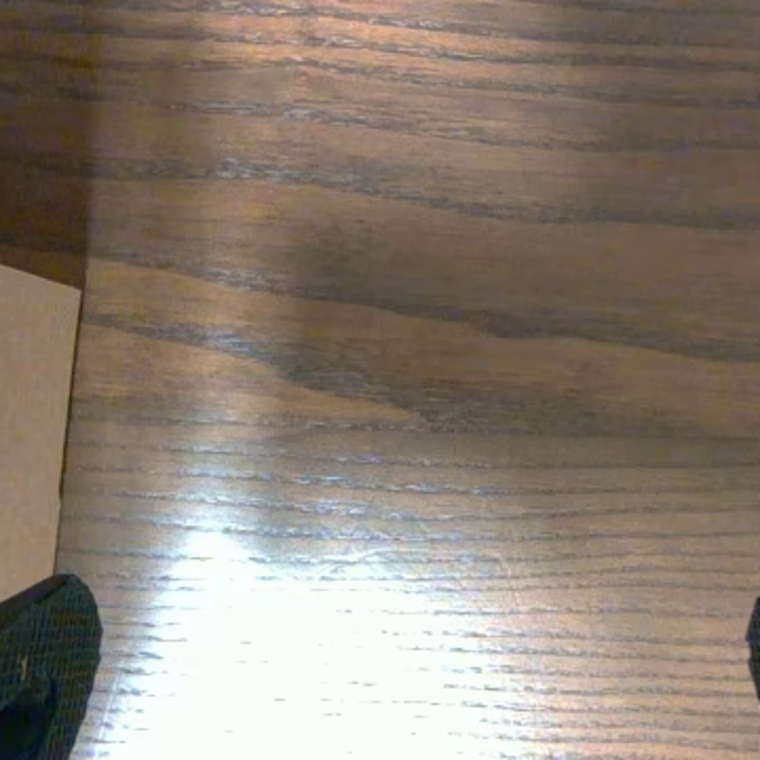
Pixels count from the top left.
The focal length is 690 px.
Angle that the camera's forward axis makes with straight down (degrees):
3 degrees
